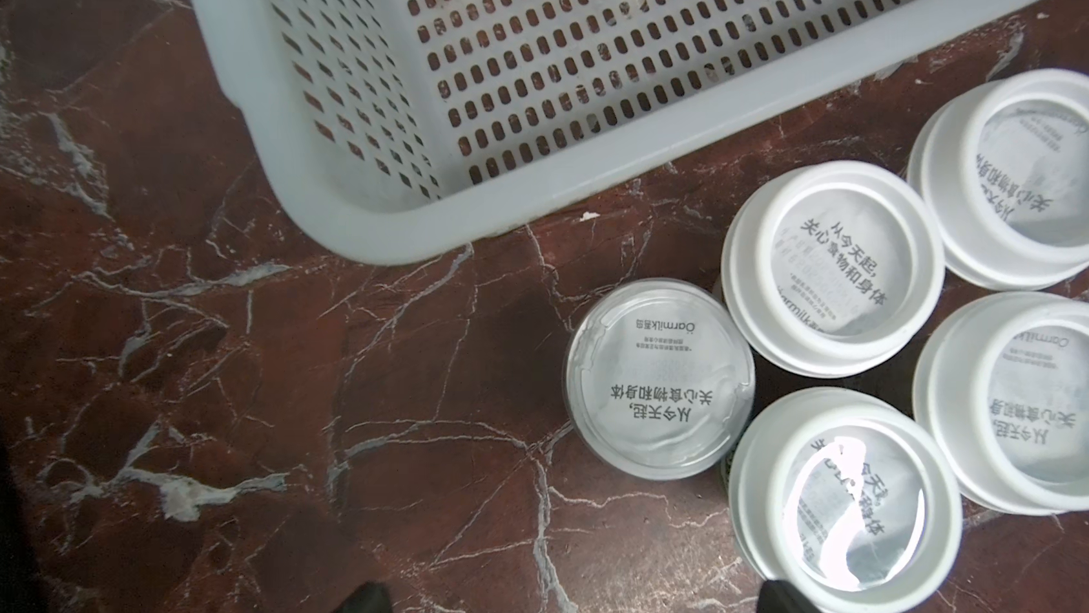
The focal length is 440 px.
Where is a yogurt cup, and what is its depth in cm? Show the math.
Position in the image: (657, 359)
Opposite edges: (605, 297), (712, 465)
Size in the image = √((712 − 605)² + (465 − 297)²) = 199 px
True size ≈ 7.2 cm
Distance = focal length × true size ÷ size in the image = 440 × 7.2 ÷ 199 = 15.9 cm
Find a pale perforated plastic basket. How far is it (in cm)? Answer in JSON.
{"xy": [446, 105], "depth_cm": 23.1}
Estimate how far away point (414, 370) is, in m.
0.226
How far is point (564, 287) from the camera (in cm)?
22.8
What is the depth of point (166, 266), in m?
0.233
